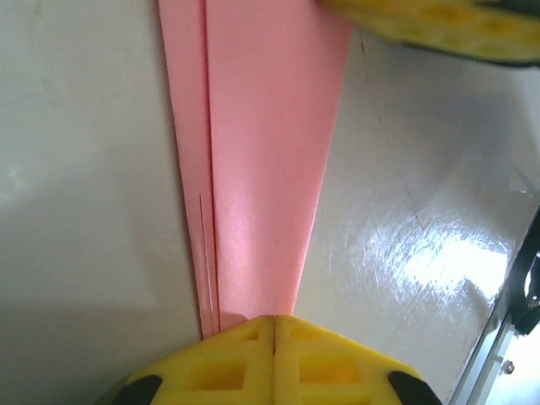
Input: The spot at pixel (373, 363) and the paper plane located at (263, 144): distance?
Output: 0.051m
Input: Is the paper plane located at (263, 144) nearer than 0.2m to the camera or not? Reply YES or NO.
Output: YES
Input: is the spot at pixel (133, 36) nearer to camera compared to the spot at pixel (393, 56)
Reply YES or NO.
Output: YES
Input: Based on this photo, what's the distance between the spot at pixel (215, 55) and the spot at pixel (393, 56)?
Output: 0.070m
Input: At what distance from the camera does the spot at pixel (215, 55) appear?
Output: 0.073m
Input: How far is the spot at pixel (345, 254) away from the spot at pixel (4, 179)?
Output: 0.090m
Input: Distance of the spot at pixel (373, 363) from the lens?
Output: 0.067m
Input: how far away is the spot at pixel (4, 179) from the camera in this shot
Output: 0.052m
